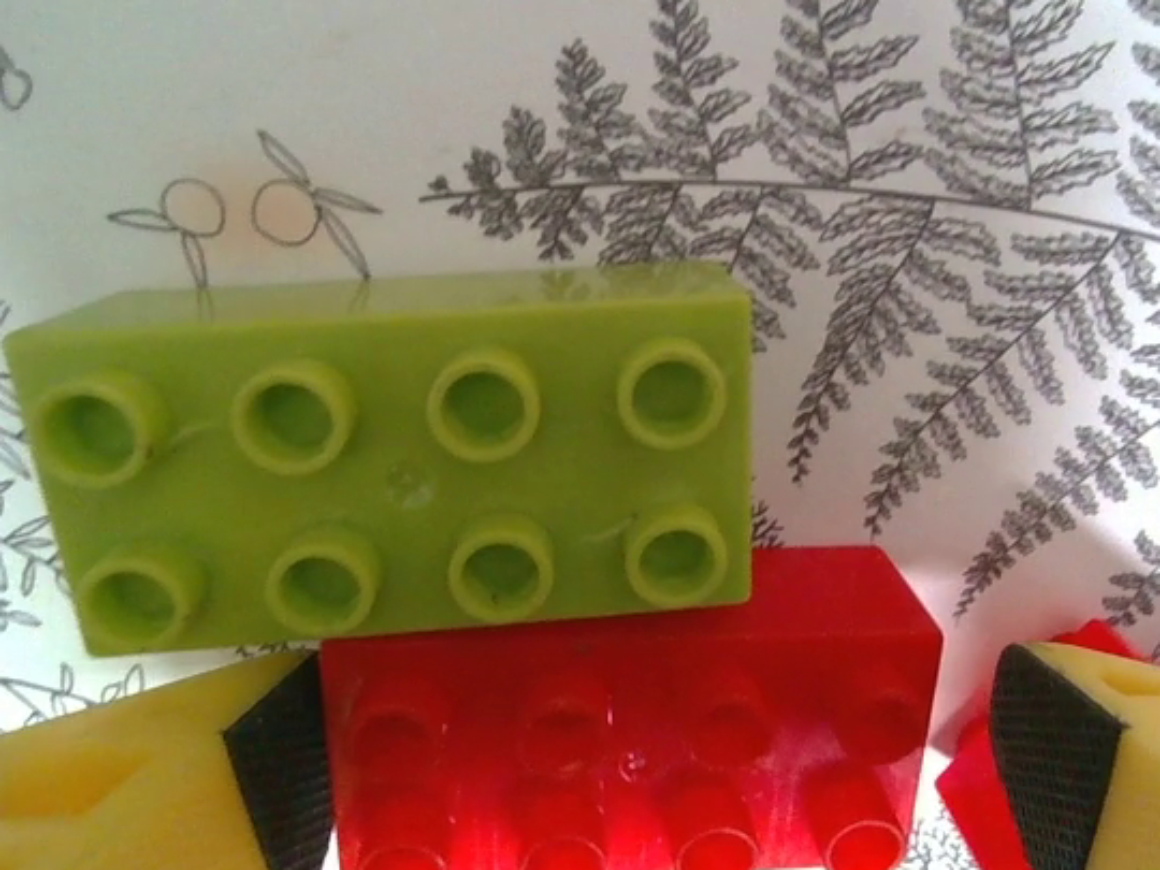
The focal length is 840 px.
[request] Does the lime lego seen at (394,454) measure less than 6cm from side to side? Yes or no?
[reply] yes
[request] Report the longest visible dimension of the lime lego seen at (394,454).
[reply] 6.4cm
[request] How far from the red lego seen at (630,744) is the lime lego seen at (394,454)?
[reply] 4.0cm
